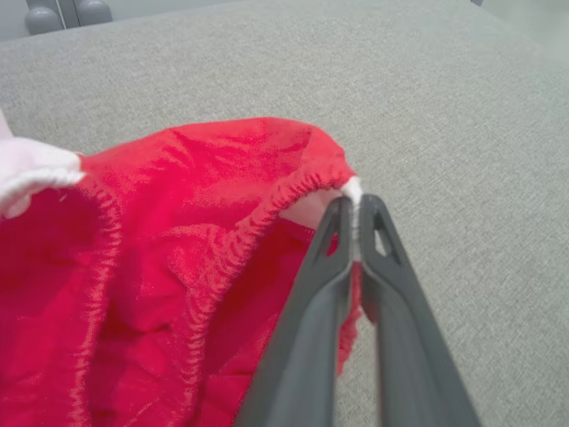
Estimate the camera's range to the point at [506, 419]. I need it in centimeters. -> 17.8 centimeters.
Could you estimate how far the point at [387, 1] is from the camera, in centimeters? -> 42.3 centimeters.
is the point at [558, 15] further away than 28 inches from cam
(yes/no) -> Yes.
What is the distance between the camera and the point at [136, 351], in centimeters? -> 18.0 centimeters.
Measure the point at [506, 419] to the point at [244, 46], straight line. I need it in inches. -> 12.3 inches.
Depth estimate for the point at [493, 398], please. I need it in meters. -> 0.181 meters.
